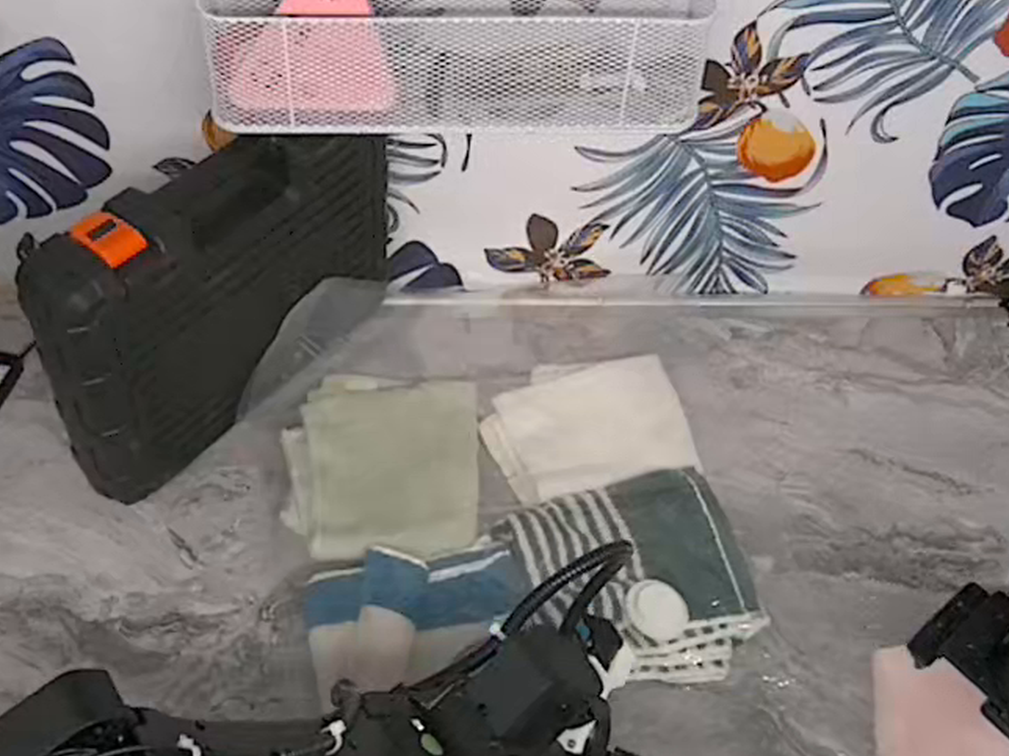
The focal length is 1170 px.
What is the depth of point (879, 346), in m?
1.21
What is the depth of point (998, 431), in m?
1.14
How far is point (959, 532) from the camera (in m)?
1.06
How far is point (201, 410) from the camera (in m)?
1.05
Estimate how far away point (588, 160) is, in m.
1.14
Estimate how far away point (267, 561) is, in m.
1.04
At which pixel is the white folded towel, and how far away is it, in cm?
(577, 426), 111.9 cm
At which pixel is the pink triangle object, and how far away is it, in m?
(323, 50), 0.906 m
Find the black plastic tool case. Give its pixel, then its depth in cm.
(157, 315), 92.3 cm
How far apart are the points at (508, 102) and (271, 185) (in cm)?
21.3
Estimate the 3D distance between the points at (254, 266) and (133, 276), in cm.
13.3
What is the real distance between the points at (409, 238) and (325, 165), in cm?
23.9
